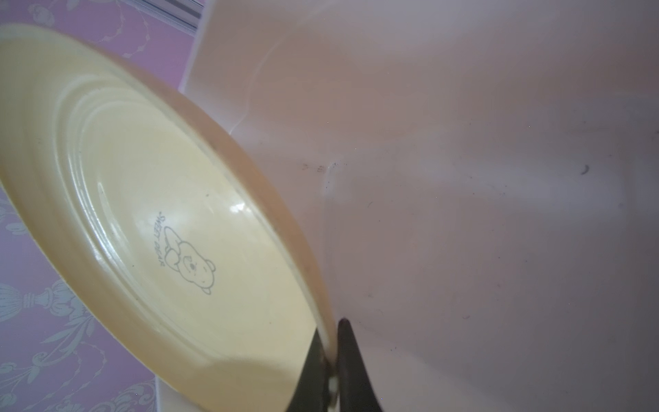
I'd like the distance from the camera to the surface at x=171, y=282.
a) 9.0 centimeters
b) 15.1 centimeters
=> b
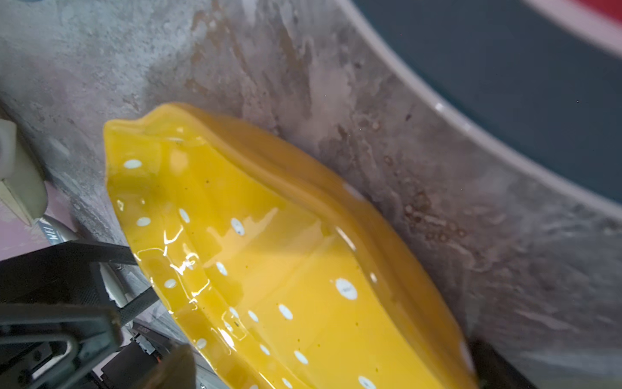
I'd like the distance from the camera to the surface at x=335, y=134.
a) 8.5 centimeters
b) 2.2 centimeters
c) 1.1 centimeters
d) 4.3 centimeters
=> a
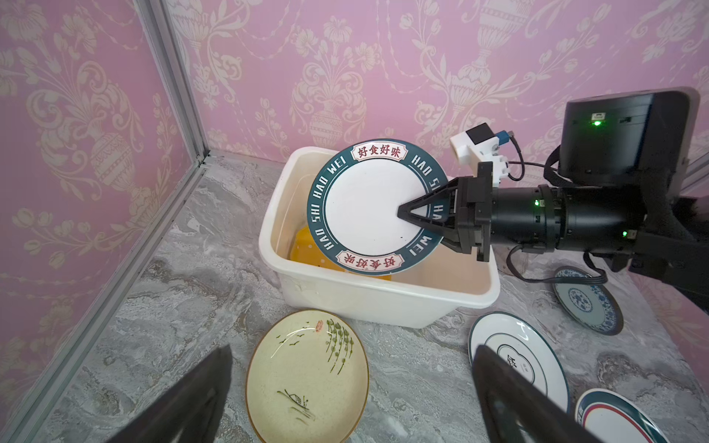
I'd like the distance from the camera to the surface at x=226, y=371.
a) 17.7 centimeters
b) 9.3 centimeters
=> b
